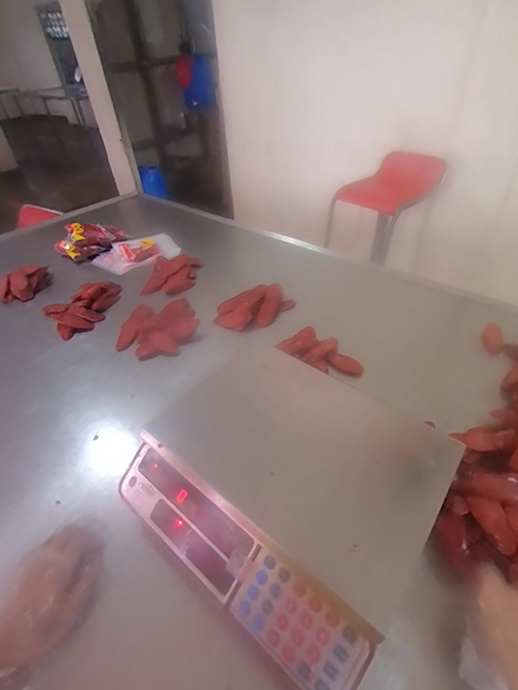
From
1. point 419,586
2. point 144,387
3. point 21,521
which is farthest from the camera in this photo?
point 144,387

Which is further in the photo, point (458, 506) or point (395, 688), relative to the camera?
point (458, 506)

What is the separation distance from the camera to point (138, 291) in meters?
0.98

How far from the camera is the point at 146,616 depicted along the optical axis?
0.42 metres

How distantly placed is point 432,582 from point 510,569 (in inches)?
3.41

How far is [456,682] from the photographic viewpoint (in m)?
0.35

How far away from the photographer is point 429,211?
1937mm

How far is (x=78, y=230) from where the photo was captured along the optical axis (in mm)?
1160

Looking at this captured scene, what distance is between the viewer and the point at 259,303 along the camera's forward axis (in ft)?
2.85

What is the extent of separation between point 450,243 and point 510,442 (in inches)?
71.36

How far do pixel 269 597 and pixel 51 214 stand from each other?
1.74 metres

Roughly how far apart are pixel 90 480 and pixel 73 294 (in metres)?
0.61

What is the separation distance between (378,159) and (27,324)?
2364 millimetres

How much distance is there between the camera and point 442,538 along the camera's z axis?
42.7 cm

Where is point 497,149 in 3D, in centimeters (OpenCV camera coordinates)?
(113.7, -93.3, 163.1)

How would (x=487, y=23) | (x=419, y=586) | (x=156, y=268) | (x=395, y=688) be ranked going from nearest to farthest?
(x=395, y=688) → (x=419, y=586) → (x=156, y=268) → (x=487, y=23)

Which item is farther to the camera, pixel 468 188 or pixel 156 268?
pixel 468 188

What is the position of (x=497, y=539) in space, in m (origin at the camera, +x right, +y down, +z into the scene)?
(0.282, 0.229, 0.404)

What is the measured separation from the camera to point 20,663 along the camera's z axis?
36.0cm

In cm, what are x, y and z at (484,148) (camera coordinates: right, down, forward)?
(109.5, -95.6, 166.2)

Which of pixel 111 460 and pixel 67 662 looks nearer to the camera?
pixel 67 662

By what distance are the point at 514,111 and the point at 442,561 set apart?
1.95 m

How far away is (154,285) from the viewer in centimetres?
99.1
